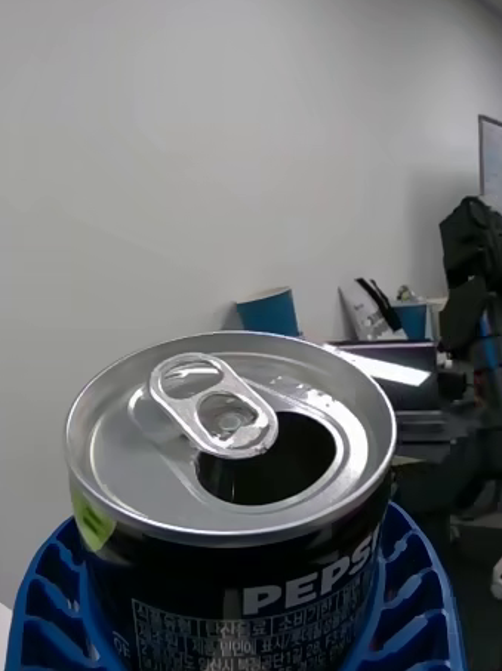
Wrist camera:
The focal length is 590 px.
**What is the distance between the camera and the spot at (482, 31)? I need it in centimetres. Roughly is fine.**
393 cm

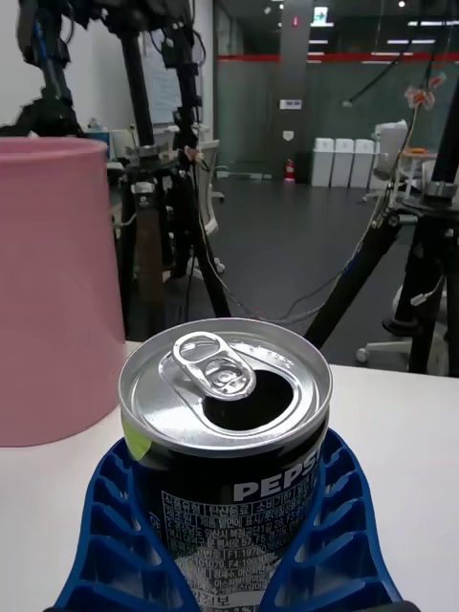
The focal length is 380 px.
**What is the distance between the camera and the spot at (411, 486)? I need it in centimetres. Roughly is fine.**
28 cm

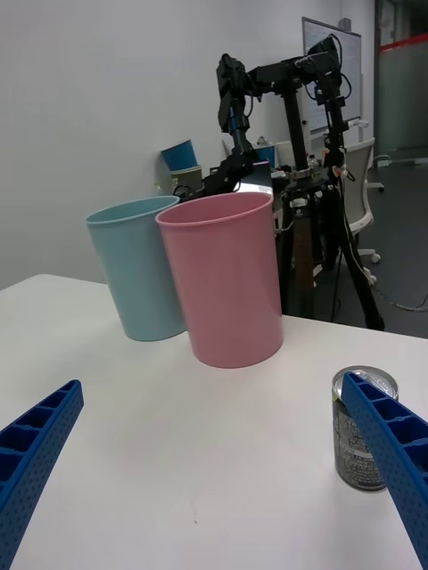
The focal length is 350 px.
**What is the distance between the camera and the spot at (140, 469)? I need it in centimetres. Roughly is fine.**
38 cm

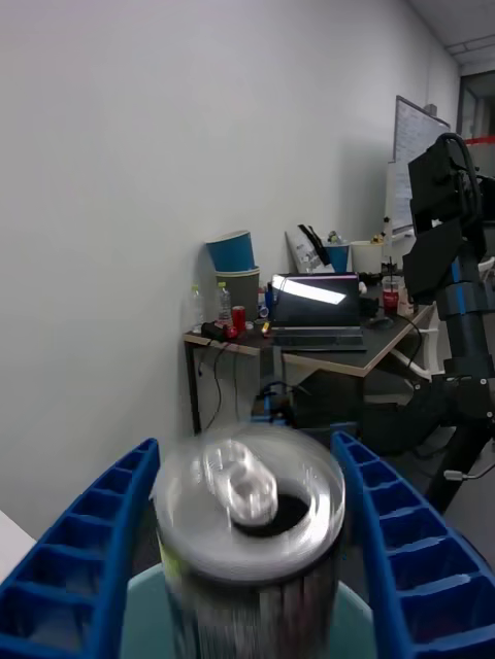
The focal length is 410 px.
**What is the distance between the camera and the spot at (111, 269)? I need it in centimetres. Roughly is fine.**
138 cm

